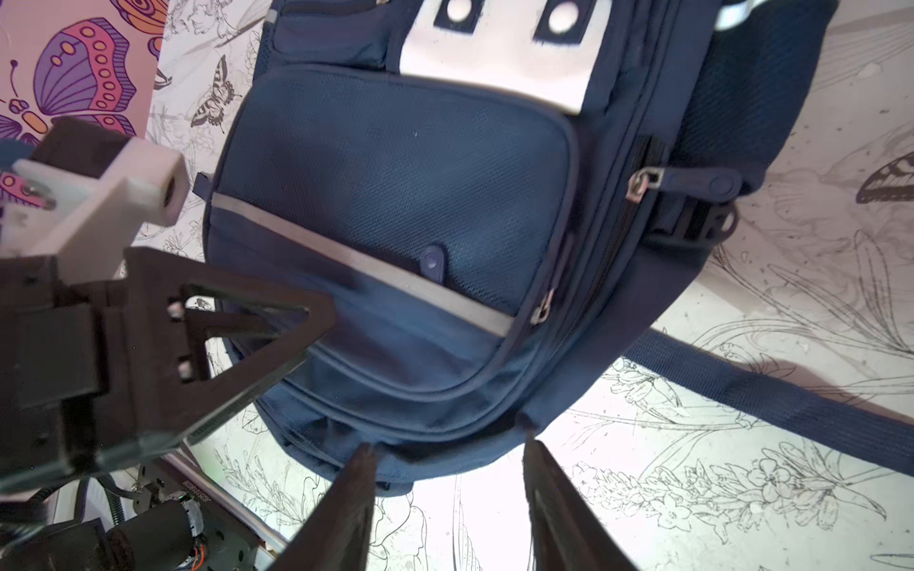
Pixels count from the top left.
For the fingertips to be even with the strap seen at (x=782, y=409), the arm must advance 2.8 in.
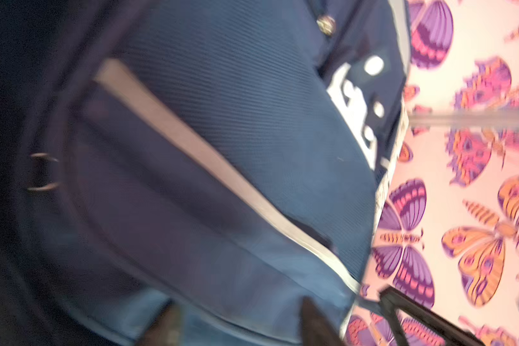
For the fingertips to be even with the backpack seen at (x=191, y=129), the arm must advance 1.3 in.
